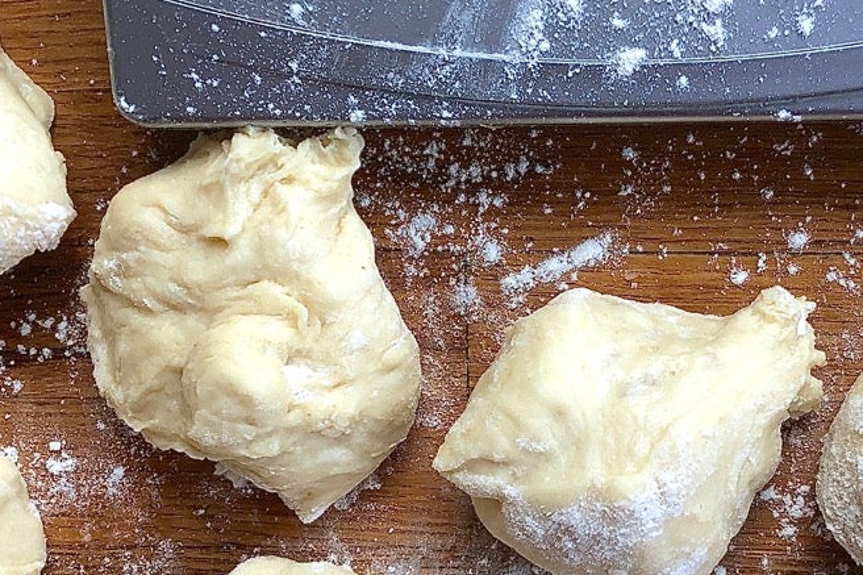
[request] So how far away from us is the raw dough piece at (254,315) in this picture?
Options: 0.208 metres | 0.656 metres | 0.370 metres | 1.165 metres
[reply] 0.370 metres
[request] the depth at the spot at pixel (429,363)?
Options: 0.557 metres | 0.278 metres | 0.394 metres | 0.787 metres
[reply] 0.394 metres
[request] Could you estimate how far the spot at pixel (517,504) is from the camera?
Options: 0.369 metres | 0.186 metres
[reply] 0.369 metres
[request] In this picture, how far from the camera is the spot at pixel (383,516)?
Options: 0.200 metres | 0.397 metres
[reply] 0.397 metres
